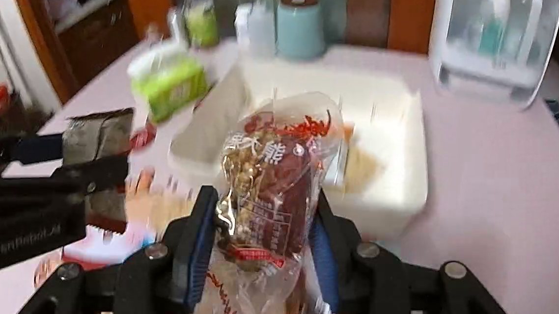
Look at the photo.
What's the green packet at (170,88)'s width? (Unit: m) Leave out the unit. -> 0.087
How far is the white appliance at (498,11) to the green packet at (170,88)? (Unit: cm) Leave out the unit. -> 64.4
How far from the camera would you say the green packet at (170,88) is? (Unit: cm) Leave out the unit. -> 54.5
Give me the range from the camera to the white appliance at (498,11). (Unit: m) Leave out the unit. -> 0.404
